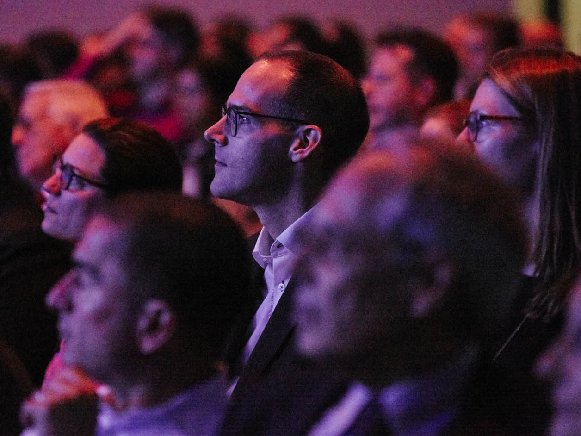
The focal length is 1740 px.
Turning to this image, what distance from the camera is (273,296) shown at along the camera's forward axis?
14.1ft

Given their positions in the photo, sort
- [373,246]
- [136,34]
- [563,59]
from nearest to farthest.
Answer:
[373,246], [563,59], [136,34]

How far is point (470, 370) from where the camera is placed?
2458 mm

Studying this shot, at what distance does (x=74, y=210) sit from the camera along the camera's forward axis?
15.5ft

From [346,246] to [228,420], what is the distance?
0.57 meters

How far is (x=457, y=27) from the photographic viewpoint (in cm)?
981

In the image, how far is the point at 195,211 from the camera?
2801mm

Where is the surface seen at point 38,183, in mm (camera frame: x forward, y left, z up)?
(6930, 1004, 135)

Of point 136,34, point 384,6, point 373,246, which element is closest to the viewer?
point 373,246

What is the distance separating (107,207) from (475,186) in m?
0.73

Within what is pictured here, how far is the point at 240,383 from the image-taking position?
12.0 feet

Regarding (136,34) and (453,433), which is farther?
(136,34)

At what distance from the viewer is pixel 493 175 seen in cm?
244

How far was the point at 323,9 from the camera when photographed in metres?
15.4

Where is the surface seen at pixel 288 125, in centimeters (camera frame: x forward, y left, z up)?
(444, 1, 23)

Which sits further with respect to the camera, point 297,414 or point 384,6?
point 384,6

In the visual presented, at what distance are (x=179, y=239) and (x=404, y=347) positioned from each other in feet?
1.64

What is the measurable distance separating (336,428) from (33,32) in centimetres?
1256

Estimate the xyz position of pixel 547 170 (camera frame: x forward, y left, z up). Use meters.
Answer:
(3.92, -0.58, 0.11)

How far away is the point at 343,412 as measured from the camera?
265cm

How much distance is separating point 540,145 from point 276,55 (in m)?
0.88

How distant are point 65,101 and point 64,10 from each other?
925cm

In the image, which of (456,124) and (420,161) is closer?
(420,161)
